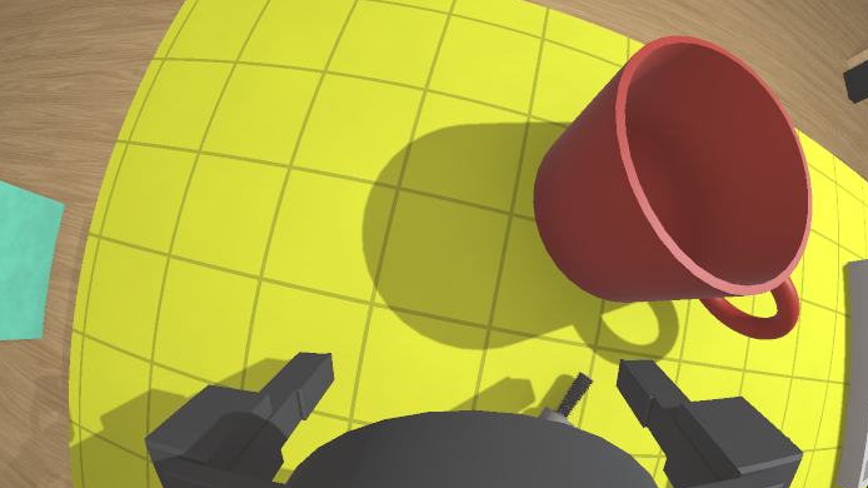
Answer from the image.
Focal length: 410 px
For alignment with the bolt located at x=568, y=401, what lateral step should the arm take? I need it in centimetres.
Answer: right: 3.9
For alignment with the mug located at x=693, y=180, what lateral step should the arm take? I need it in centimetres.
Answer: right: 11.1
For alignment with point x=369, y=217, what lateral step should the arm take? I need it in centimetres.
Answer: left: 4.5
